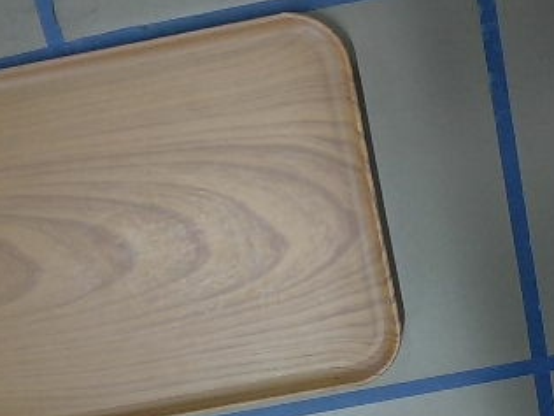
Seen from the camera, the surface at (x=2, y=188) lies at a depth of 49.3 centimeters.
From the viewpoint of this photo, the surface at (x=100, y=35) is 46.9 centimeters away.
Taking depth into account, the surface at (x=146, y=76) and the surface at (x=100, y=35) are 3.3 centimeters apart.
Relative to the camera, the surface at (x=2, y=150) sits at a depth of 48.8 centimeters.
